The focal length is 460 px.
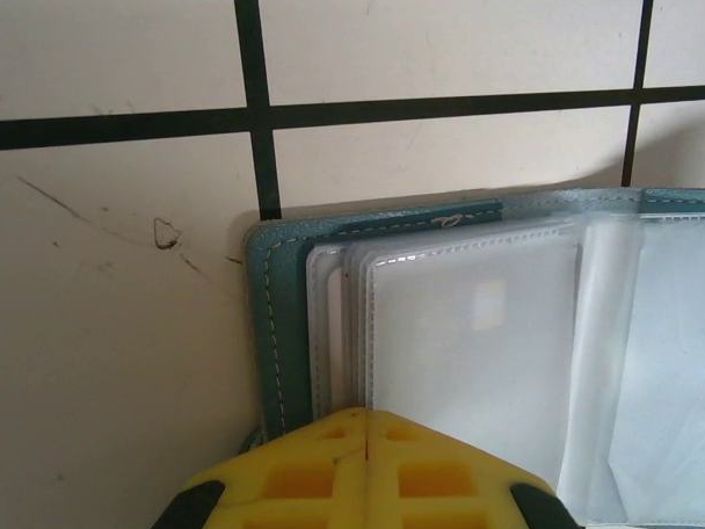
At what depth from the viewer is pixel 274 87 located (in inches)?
3.08

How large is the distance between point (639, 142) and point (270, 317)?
109 mm

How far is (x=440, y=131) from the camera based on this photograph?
0.10 m

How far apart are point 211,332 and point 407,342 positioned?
0.04m

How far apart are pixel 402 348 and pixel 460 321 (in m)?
0.01

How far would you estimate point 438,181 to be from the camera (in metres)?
0.10

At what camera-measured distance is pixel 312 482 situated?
7.1 centimetres

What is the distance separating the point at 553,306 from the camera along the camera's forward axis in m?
0.10

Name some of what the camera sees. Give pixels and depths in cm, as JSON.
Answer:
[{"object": "teal cover", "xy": [273, 288], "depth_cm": 8.5}]

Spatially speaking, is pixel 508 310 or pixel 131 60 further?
pixel 508 310

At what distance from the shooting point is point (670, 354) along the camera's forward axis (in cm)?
11.3

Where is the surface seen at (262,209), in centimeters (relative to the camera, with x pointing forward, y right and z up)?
(8.3, -1.6, 1.0)

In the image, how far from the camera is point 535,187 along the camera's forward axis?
0.361 ft

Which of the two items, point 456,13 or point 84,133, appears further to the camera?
point 456,13

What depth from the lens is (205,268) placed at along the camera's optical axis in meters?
0.08

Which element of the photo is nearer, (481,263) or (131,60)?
(131,60)

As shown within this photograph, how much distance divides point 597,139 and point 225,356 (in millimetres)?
104

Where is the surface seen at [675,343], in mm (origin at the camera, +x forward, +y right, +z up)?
(112, 80, -20)
